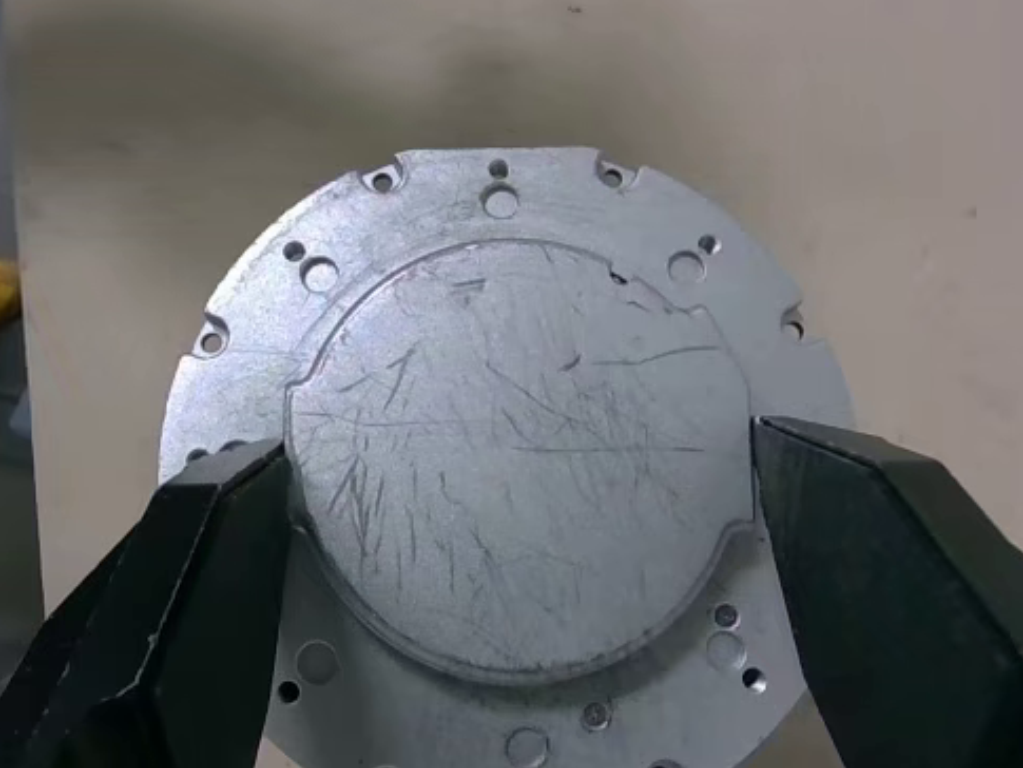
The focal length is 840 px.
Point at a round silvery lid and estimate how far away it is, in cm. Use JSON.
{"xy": [513, 355], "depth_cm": 10.0}
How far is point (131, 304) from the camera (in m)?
0.16
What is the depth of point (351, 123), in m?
0.18
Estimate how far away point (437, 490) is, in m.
0.10
